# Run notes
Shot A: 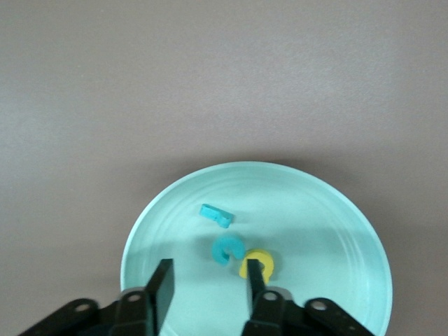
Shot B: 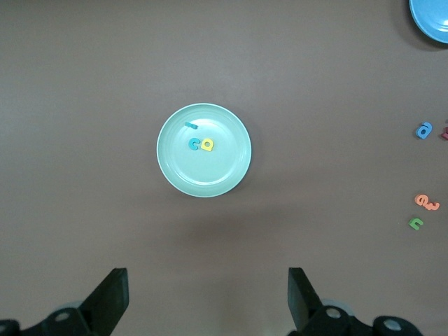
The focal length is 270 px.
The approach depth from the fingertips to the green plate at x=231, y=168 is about 17 in.
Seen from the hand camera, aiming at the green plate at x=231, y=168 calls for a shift up.
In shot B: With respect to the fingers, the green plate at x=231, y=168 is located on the right.
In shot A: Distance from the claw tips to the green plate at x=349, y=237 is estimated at 4 in.
